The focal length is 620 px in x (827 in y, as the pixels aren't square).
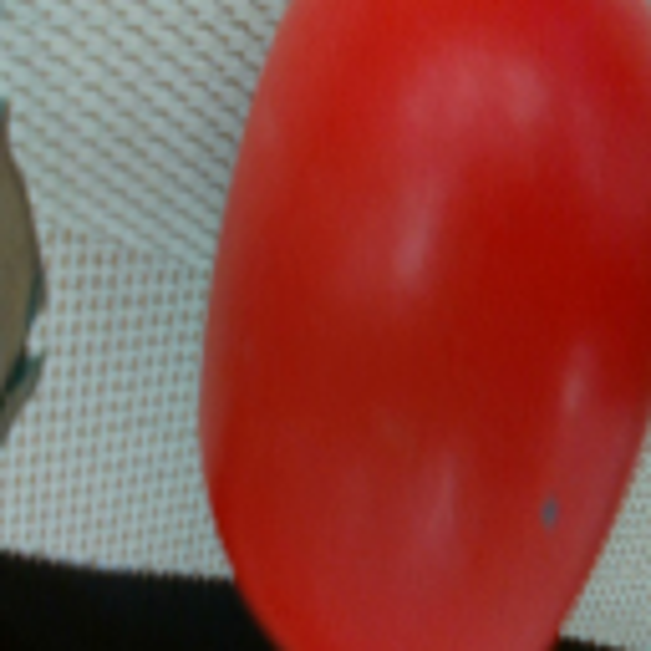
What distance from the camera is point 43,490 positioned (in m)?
0.101

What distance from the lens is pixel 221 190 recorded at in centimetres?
8.6

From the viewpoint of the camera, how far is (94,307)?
92mm

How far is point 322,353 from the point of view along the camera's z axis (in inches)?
2.06

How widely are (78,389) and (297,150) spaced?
0.191ft

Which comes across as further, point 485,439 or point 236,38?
point 236,38

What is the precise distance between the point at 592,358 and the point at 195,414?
0.065 meters

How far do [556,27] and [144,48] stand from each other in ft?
0.167

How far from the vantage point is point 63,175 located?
8.5 centimetres

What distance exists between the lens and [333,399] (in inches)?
2.05

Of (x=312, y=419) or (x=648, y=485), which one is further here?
(x=648, y=485)

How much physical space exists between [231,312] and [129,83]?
3.5 cm

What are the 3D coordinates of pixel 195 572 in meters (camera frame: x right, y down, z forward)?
(-0.023, 0.031, 0.109)

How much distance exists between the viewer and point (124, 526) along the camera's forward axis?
105mm

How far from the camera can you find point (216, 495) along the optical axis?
6.3 centimetres

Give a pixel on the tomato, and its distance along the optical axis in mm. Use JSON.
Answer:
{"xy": [419, 317], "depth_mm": 50}

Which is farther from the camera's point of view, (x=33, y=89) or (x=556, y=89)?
(x=33, y=89)

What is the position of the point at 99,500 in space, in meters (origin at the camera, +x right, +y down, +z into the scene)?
(-0.037, 0.021, 0.103)
